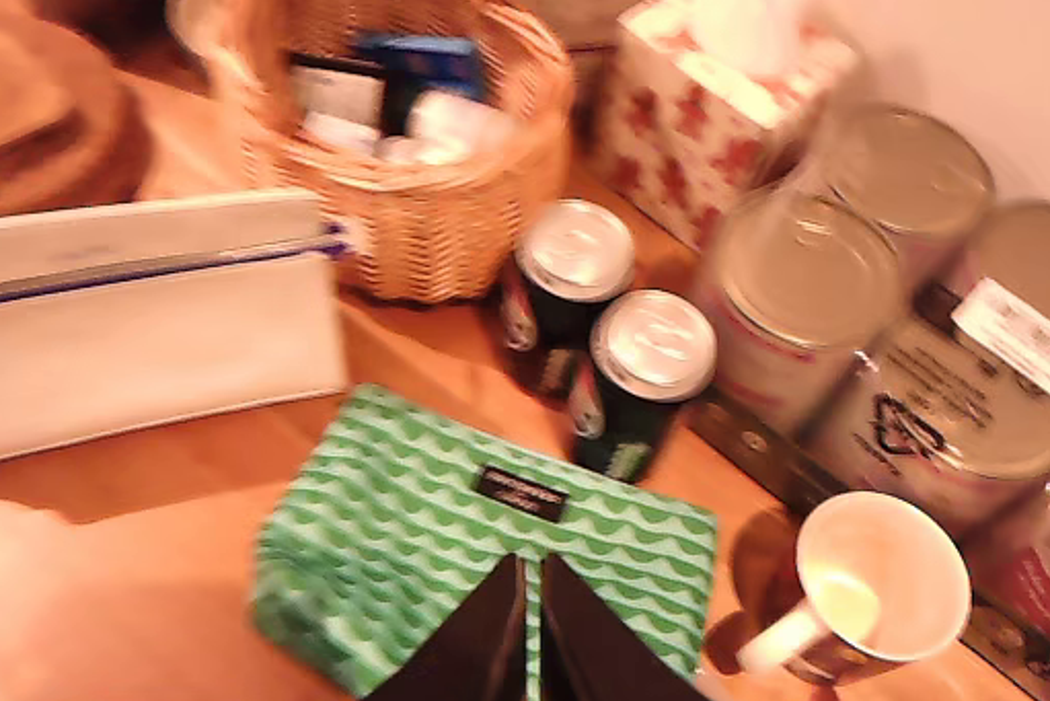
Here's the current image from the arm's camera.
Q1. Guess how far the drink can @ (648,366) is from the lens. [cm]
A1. I'd estimate 45cm.

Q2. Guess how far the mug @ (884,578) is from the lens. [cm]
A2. I'd estimate 49cm.

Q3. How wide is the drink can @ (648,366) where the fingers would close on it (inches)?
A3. Somewhere near 2in.

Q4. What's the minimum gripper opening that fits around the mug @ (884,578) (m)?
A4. 0.07m or so.

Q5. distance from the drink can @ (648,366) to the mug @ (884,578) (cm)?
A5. Best guess: 18cm.

